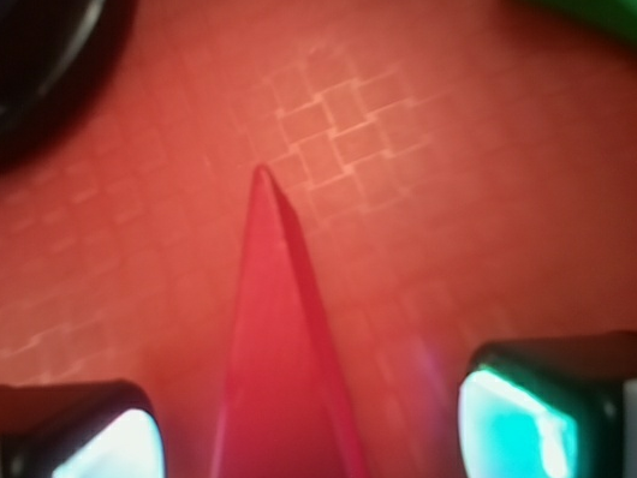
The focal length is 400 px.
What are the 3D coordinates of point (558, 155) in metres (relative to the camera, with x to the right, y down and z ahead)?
(0.051, -0.018, 0.084)

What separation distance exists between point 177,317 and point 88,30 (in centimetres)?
6.6

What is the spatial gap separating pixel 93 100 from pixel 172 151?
0.025 m

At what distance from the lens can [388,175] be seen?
85mm

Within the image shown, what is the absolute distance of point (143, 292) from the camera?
8.3 centimetres

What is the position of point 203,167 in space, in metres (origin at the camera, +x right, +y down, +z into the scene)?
(-0.025, -0.016, 0.087)

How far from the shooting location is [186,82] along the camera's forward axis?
9.1 cm

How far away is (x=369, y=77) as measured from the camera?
3.52 inches

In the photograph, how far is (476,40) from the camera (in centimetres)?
9.0

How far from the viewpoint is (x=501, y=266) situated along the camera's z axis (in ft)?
0.263

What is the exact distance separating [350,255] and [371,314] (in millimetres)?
13

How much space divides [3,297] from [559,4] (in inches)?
5.53

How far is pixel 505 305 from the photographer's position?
79 millimetres

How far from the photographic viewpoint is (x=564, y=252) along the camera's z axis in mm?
80

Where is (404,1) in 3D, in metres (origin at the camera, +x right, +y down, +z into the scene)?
(0.020, -0.055, 0.093)

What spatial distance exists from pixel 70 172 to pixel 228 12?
5.3 centimetres

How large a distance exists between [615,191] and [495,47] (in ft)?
0.135

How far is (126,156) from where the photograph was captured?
3.49 inches
